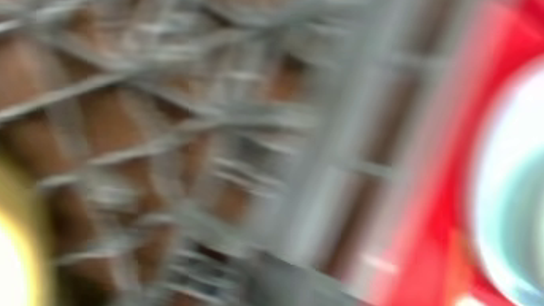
the spot at 481,21 depth (mm): 230
Euclidean distance the spot at 59,219 to the spot at 160,208 (mm): 52
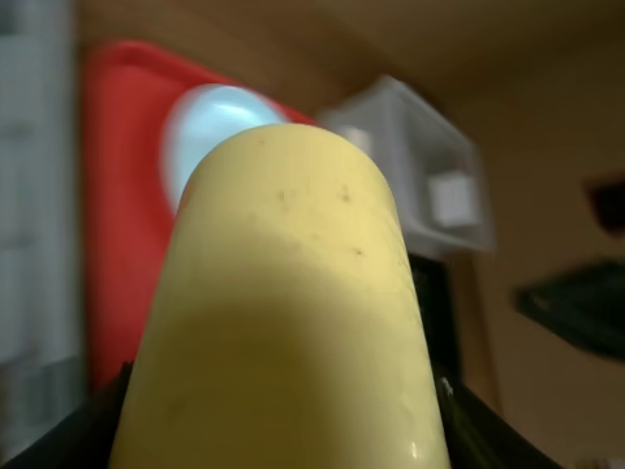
the spot at 507,412 depth (mm): 72
Euclidean distance the spot at 253,173 to the spot at 13,156 (mm): 227
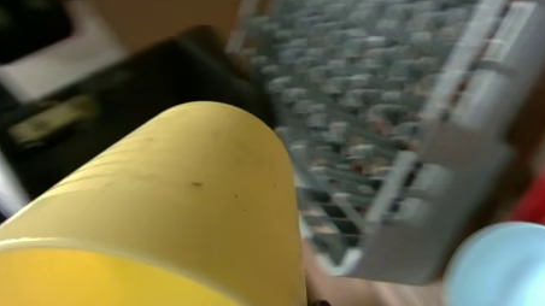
the spot at 292,13 depth (mm): 668
Euclidean distance the spot at 282,39 to the spot at 50,121 (mm): 542
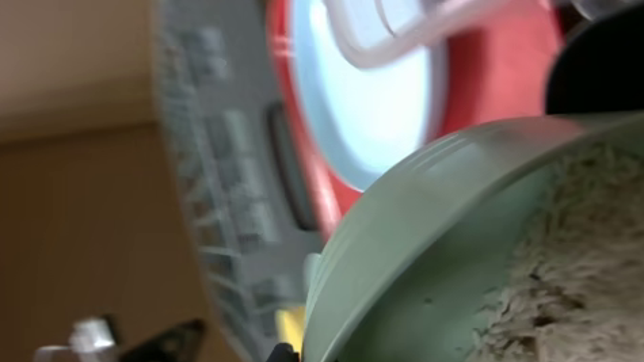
the spot at 300,172 depth (mm): 497
Euclidean distance the spot at 7,217 to the spot at 315,38 (mm): 923
